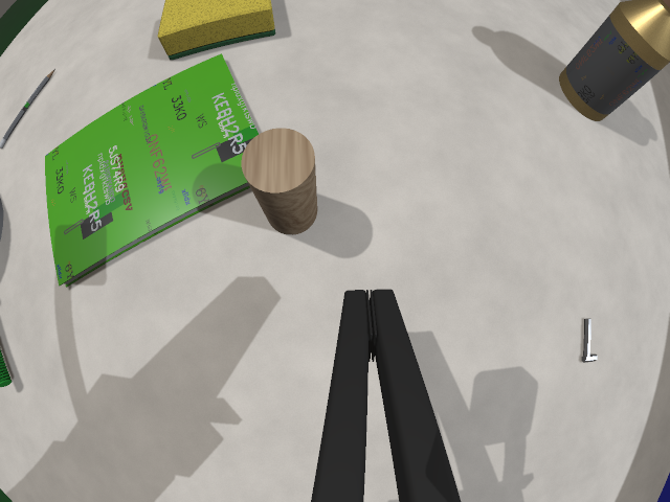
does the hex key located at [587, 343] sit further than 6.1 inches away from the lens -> yes
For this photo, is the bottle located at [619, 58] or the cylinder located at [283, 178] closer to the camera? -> the cylinder
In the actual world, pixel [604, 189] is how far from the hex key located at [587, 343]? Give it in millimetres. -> 145 millimetres
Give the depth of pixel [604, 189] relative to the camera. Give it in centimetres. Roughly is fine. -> 23 centimetres
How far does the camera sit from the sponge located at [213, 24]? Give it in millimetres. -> 218 millimetres
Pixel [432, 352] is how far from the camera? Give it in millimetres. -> 199 millimetres
